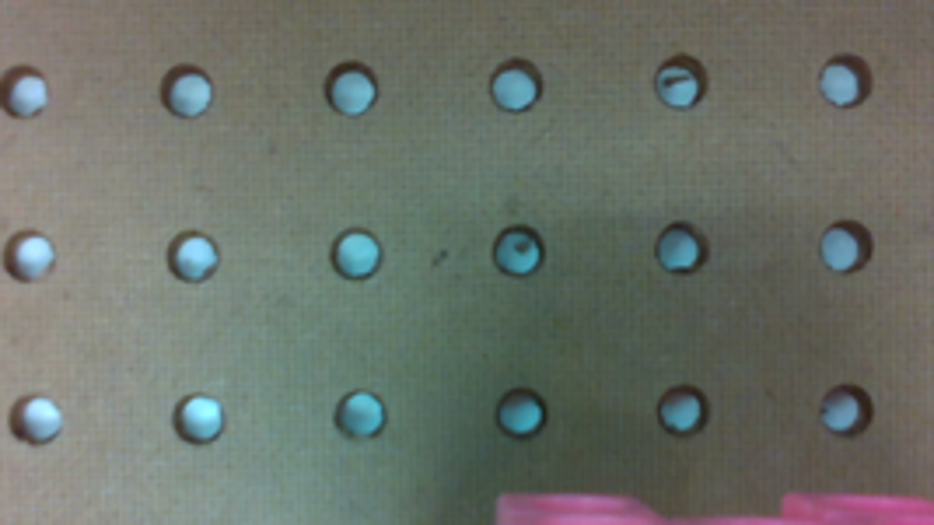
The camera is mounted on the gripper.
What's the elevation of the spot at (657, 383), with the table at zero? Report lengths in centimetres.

approx. 0.0 cm

